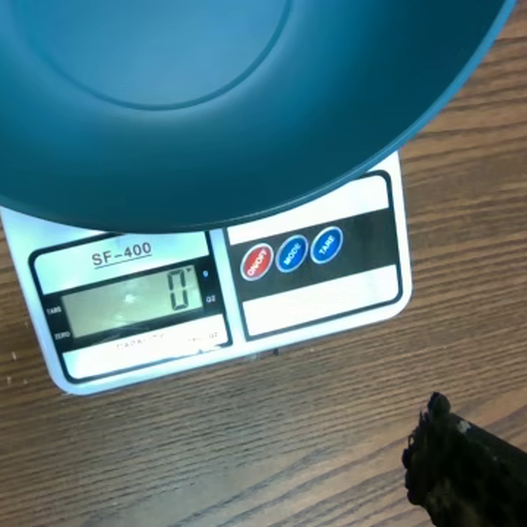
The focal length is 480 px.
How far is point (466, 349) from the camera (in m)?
0.218
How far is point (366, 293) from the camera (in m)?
0.195
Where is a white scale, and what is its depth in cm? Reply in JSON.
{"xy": [155, 305], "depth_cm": 18.7}
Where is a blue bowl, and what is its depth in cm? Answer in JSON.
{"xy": [145, 116], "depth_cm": 17.2}
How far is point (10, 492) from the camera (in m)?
0.207
